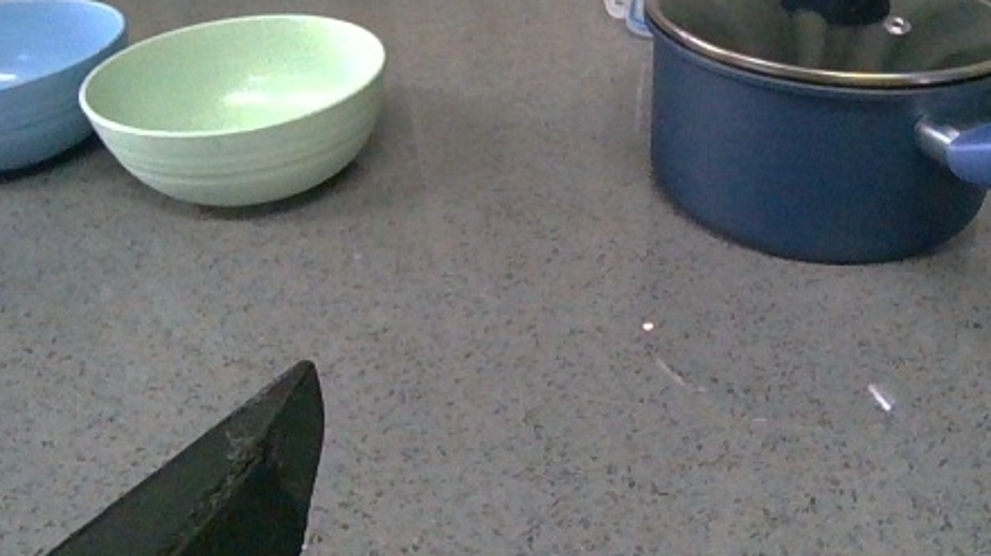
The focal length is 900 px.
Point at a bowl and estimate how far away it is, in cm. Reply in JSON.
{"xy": [230, 109], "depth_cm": 46.1}
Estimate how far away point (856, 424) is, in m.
0.300
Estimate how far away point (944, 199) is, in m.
0.363
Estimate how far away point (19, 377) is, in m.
0.319
